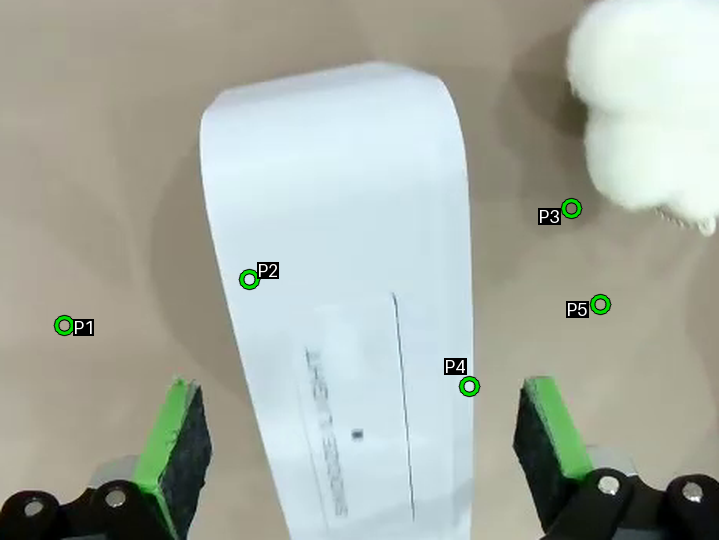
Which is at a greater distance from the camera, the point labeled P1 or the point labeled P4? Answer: point labeled P1
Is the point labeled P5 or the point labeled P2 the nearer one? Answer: point labeled P2
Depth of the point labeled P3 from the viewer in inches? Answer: 7.3
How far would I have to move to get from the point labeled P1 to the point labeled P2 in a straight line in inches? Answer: 4.4
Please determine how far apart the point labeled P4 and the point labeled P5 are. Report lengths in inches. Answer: 4.5
